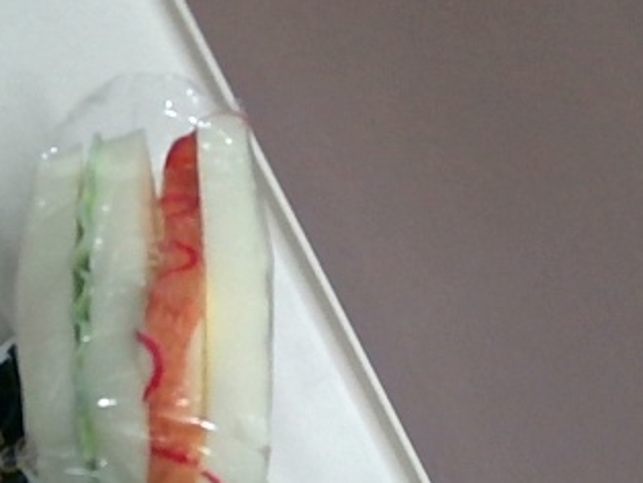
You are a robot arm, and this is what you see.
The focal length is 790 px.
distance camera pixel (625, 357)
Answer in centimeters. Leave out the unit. 36.1
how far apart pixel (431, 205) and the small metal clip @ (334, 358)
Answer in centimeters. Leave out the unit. Small metal clip not found
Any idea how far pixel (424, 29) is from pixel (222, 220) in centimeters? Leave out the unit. 22.3
